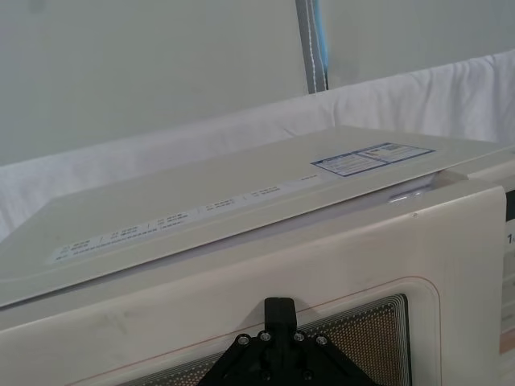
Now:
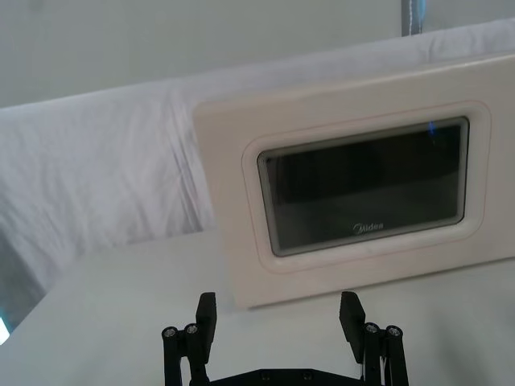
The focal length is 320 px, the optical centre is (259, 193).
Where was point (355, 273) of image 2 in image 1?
out of view
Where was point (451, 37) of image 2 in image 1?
[356, 95]
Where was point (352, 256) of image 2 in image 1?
out of view
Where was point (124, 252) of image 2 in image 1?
out of view
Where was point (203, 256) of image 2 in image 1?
out of view
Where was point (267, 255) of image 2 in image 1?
out of view
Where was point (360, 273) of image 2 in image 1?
out of view
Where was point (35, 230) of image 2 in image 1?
out of view
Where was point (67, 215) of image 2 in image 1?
out of view
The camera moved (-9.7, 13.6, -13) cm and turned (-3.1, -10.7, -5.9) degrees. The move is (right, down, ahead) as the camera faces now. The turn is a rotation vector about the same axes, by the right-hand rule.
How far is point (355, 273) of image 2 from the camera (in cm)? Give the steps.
In image 1: out of view, so can't triangulate
Depth by eye ≈ 37.7 cm
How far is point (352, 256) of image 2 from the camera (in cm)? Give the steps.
In image 1: out of view, so can't triangulate
Depth by eye ≈ 36.7 cm
